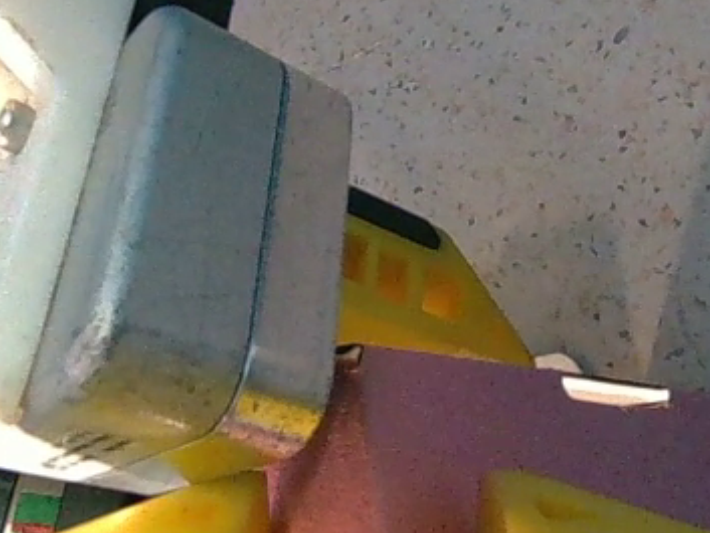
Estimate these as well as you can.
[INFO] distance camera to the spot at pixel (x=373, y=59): 279 mm.
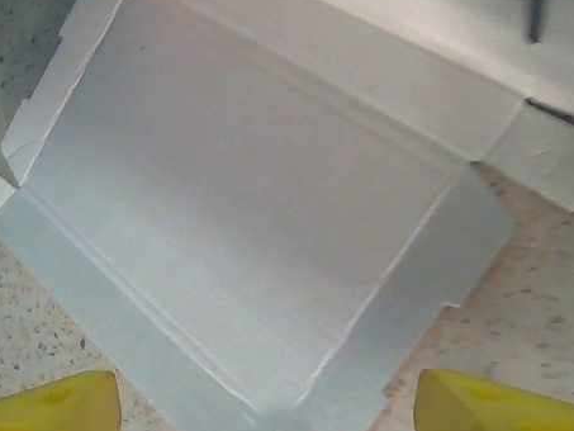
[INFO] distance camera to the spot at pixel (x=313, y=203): 202 mm.
